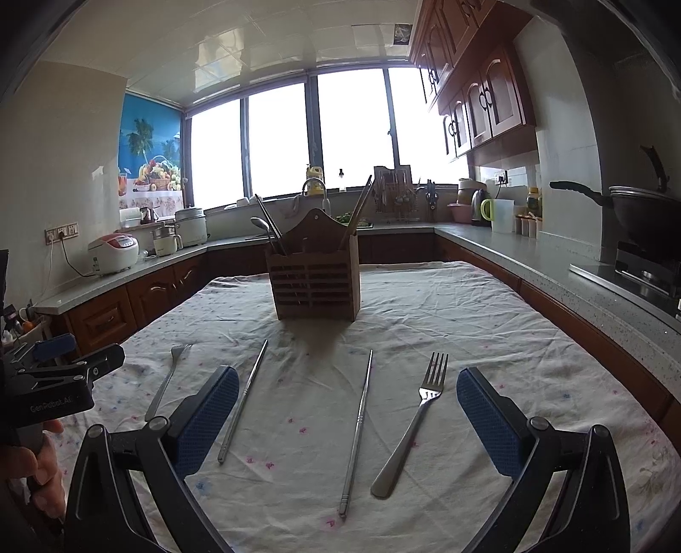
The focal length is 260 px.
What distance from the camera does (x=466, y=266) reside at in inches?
26.19

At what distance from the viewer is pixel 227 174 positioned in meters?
2.115

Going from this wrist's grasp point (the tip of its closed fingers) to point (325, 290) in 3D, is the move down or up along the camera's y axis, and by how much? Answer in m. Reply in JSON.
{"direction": "up", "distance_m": 0.038}

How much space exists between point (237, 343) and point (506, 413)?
1.247 feet

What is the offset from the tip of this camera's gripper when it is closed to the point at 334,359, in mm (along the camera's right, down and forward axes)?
(-15, 49, 194)

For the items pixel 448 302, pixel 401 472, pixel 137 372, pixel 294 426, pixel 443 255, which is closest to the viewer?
pixel 401 472

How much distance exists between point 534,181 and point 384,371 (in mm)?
1400

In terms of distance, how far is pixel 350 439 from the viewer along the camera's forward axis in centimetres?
19.7

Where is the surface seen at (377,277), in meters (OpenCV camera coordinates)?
(0.078, -0.035, 0.655)

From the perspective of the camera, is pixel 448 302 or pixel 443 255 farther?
pixel 443 255

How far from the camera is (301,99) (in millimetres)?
1856

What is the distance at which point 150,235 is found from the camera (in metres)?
1.557

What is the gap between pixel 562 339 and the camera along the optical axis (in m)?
0.272

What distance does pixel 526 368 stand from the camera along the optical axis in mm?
243

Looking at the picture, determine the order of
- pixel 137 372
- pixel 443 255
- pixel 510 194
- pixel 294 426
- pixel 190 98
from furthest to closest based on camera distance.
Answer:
pixel 190 98 > pixel 510 194 > pixel 443 255 > pixel 137 372 > pixel 294 426

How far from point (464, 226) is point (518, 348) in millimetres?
1326

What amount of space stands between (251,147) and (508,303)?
7.899 ft

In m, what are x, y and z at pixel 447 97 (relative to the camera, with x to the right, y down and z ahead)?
(0.670, -1.282, 1.275)

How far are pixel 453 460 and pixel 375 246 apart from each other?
1.342m

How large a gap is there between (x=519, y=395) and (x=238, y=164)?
255.0 centimetres

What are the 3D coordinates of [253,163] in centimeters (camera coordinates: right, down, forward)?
(-83.9, -117.1, 208.4)

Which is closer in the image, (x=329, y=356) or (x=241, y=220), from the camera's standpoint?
(x=329, y=356)

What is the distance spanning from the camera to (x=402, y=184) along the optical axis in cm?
166.3

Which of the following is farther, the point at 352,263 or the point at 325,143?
the point at 325,143

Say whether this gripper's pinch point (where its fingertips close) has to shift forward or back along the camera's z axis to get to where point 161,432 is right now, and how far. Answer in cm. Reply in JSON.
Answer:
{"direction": "back", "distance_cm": 7.4}

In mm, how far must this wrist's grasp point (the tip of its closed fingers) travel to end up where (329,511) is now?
112

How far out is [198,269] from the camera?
4.814ft
